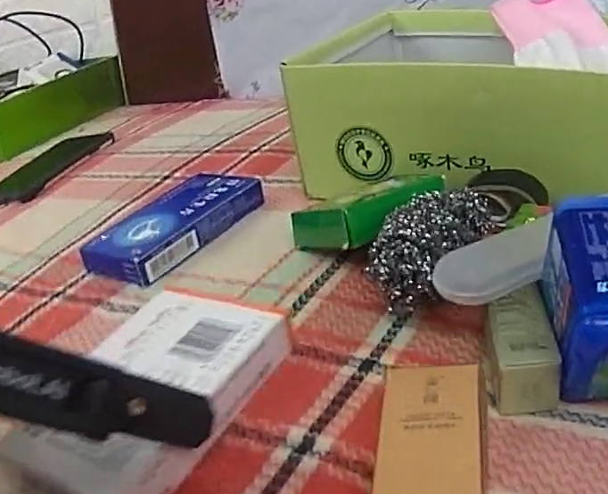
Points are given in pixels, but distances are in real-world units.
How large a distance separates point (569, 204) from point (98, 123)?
656 millimetres

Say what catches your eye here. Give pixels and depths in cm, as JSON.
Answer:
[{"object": "gold box", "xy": [426, 473], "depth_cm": 17.0}]

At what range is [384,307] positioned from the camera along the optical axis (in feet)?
0.96

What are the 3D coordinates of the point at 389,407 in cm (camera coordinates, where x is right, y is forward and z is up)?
(2.6, 19.8, -4.9)

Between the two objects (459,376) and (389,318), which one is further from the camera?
(389,318)

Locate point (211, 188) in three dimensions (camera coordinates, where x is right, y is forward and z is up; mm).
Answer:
(-59, 421, 38)

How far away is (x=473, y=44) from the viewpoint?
0.47 metres

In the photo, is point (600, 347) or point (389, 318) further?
point (389, 318)

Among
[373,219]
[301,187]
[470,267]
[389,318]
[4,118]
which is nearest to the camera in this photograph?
[470,267]

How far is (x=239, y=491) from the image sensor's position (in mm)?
207

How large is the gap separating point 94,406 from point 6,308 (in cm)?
25.7

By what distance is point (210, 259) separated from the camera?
0.37 meters

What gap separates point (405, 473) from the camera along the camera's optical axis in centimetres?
17.1

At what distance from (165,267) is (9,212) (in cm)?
24.8

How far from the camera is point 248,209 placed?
0.42m

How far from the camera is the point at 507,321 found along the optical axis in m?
0.23

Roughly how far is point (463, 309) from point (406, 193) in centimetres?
7.5

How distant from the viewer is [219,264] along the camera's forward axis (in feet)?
1.19
